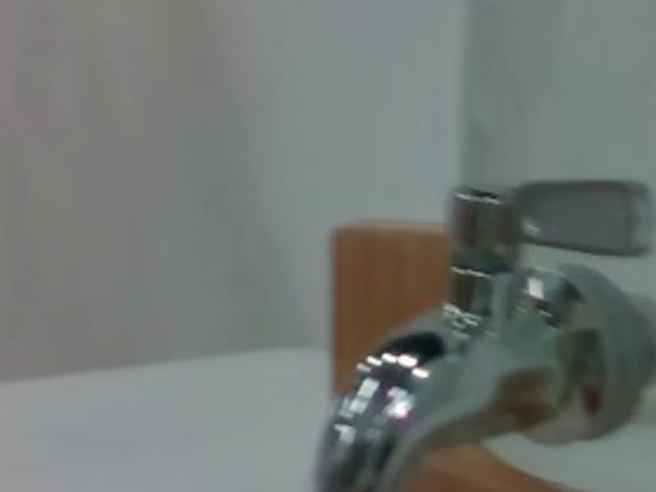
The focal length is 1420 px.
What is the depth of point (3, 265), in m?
1.23
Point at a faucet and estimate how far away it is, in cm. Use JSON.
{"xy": [551, 354], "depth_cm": 25.7}
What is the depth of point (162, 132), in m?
0.95
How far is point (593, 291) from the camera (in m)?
0.26
